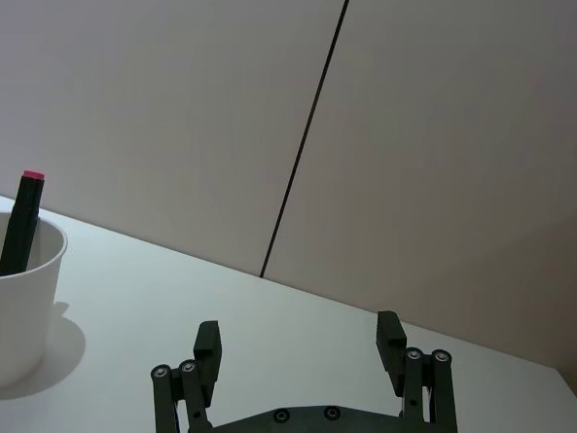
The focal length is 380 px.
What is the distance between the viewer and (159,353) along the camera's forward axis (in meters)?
0.368

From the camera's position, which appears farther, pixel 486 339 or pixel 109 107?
pixel 486 339

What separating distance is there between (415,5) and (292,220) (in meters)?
0.271

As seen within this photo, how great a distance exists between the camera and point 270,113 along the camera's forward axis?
43.8cm

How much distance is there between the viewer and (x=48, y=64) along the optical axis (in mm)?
444

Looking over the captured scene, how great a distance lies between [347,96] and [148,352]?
33.4cm

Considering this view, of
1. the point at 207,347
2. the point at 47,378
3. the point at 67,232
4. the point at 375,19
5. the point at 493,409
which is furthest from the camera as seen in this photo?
the point at 67,232

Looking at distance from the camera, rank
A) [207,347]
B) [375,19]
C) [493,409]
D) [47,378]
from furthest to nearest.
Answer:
1. [493,409]
2. [375,19]
3. [47,378]
4. [207,347]

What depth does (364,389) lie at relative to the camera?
0.406 meters

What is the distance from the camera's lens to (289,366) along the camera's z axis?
0.404 meters

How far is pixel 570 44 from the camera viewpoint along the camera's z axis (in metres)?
0.373

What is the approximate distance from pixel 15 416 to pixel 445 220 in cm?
45.7

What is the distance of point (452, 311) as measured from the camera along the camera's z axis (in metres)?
0.516

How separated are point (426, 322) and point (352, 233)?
173 mm

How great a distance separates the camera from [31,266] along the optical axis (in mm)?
313

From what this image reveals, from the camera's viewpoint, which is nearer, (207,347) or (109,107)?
(207,347)

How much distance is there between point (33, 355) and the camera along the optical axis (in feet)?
0.982

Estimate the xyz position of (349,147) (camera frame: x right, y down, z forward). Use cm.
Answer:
(7.1, -8.0, 44.3)

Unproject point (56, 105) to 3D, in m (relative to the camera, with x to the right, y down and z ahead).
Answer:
(-0.282, -0.135, 0.463)

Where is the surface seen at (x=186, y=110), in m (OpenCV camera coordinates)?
(-0.120, -0.124, 0.448)

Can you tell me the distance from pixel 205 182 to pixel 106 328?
201 millimetres

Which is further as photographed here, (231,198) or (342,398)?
(231,198)

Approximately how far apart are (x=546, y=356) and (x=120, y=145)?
63.8 cm
